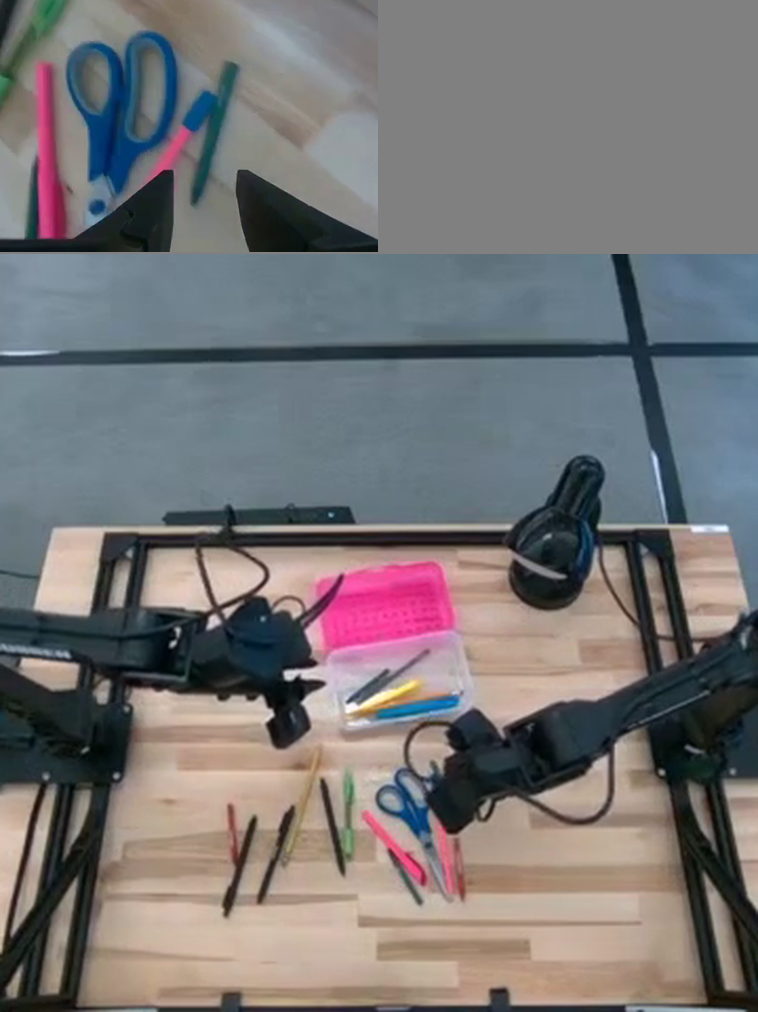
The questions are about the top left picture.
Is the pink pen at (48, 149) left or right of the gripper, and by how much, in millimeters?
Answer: Approximately 102 mm to the left.
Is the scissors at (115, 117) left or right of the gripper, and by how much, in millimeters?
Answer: Approximately 51 mm to the left.
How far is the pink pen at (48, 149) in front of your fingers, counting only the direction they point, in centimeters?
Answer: 8.4 cm from the fingertips.
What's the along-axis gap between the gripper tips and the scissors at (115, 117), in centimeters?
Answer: 7.8 cm or so.
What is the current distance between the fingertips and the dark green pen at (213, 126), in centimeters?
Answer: I estimate 6.3 cm.
